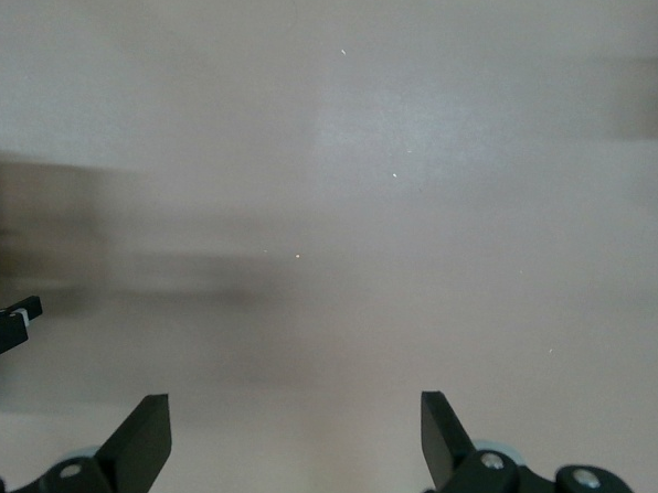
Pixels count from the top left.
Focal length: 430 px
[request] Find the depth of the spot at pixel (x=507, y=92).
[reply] 55.9 centimeters.
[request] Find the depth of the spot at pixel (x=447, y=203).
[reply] 58.5 centimeters.
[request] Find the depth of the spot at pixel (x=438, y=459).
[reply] 13.1 centimeters.
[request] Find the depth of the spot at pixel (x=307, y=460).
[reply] 65.5 centimeters.
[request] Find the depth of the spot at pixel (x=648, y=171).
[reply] 57.5 centimeters.
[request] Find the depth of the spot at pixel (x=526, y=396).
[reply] 63.5 centimeters.
